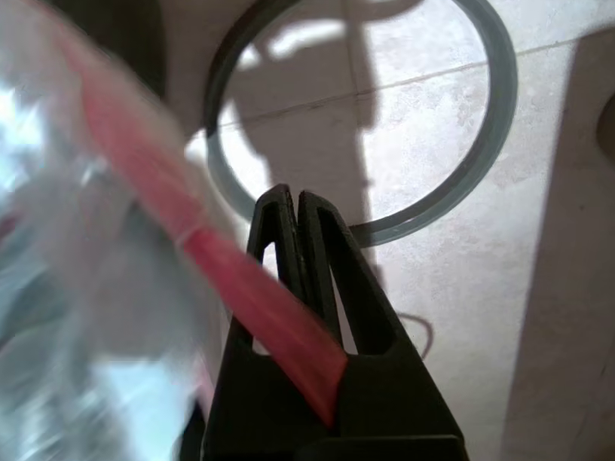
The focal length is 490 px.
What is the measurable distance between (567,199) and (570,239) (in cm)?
5.9

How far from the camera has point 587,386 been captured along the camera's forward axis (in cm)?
75.4

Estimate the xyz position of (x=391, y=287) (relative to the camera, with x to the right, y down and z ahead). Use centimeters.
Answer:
(9.3, 6.5, 56.5)

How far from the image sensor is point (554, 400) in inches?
30.17

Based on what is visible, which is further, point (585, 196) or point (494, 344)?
point (494, 344)

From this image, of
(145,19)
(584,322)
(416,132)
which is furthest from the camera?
(584,322)

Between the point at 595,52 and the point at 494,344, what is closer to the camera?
the point at 595,52

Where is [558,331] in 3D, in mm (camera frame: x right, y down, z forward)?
(321, 131, 659)

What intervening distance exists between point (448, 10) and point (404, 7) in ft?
0.112

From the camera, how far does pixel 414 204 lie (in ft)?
1.611

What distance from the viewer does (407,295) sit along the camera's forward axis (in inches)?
22.68

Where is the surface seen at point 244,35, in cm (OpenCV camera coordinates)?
(-4.9, -14.7, 36.1)

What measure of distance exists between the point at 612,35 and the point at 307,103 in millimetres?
247

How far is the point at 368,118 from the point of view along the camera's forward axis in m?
0.421

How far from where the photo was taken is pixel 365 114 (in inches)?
16.49

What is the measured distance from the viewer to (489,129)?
0.446m

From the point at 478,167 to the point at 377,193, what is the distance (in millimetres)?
96

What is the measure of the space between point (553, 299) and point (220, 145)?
0.449m

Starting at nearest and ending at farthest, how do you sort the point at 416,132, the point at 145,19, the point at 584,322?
1. the point at 145,19
2. the point at 416,132
3. the point at 584,322

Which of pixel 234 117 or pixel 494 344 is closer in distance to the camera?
pixel 234 117

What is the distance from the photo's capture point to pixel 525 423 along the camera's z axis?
800 millimetres

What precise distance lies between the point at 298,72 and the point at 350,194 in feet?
0.445

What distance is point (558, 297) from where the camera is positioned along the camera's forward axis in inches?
24.29
